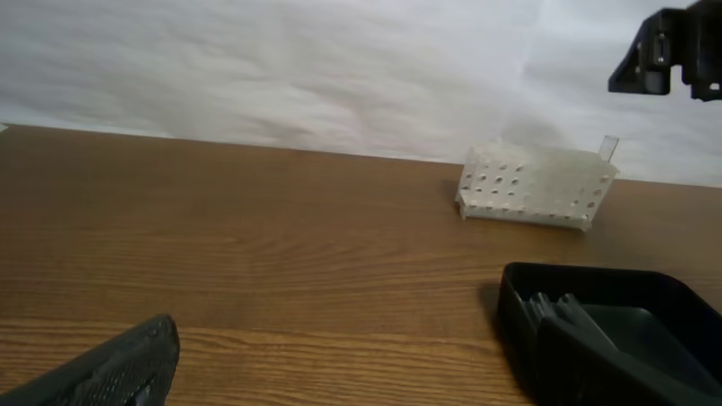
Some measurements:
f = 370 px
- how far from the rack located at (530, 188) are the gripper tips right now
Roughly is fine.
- 17 in from the fingertips.
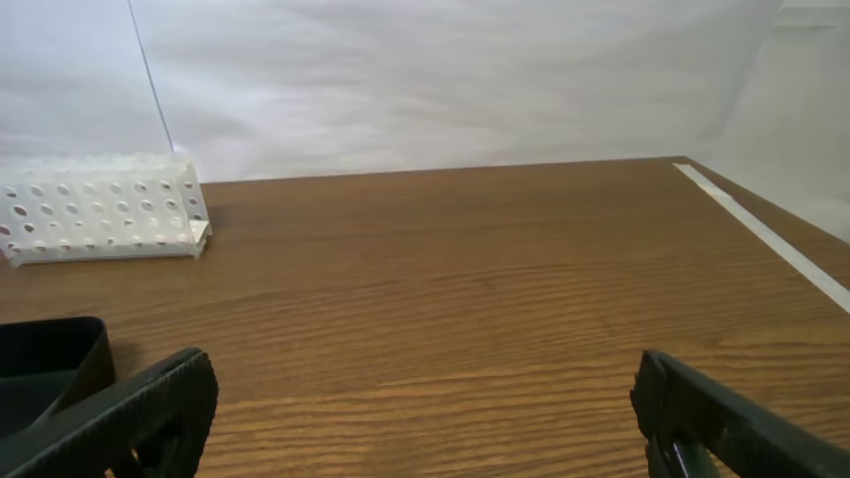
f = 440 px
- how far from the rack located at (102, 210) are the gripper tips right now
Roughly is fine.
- 17 in from the fingertips.
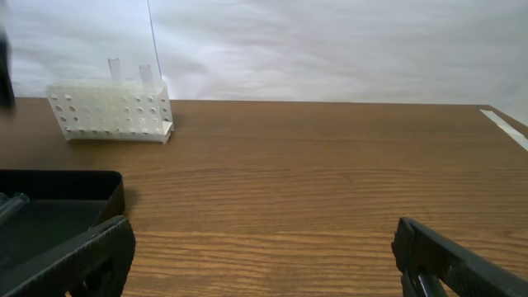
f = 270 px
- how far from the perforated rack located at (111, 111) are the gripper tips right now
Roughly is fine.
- 17 in from the fingertips.
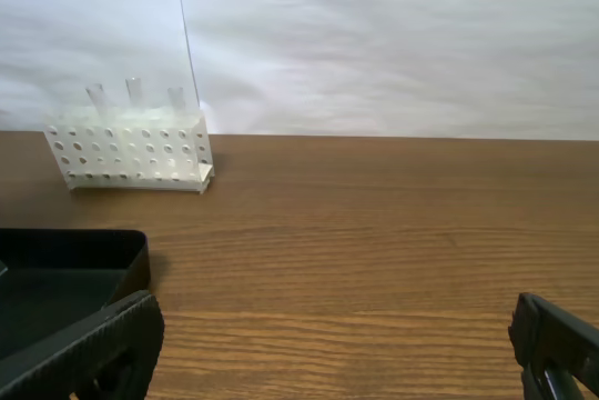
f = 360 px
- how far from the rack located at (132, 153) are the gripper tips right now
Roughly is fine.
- 17 in from the fingertips.
